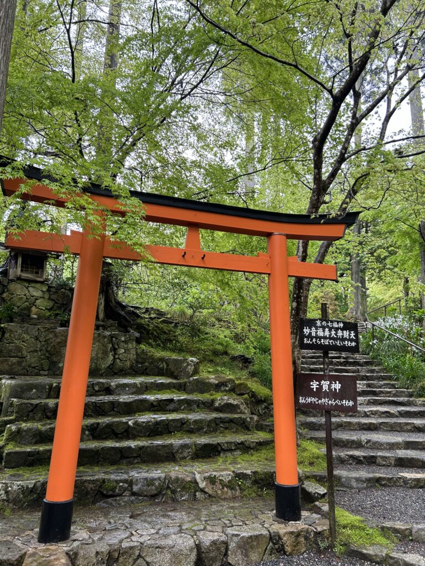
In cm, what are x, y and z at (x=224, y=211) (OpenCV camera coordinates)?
(16, -93, 420)

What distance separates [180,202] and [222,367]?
14.2ft

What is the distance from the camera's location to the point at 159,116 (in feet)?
17.7

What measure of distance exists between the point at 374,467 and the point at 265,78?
6.87 meters

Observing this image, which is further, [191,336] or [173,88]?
[191,336]

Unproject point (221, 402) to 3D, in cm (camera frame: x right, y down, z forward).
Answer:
(16, 204, 547)

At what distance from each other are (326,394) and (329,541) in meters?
1.43

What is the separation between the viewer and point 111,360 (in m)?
6.38

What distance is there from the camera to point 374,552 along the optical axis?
305 centimetres

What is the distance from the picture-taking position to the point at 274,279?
4.18 m

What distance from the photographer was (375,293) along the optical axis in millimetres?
16031

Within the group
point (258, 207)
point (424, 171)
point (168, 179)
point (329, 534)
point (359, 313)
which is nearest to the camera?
point (329, 534)

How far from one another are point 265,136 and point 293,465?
5853 millimetres

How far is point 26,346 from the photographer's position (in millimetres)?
5828

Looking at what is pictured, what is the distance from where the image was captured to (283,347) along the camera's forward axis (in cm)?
402

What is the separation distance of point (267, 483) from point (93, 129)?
6000 millimetres

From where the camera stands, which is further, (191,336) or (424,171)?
(191,336)

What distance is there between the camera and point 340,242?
10.6 meters

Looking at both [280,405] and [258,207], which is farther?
[258,207]

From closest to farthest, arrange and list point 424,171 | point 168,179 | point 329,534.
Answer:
point 329,534 < point 424,171 < point 168,179

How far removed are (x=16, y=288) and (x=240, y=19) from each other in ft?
19.9

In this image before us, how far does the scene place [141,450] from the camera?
427 cm

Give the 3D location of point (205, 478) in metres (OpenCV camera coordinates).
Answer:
(-0.09, 2.41, 3.96)
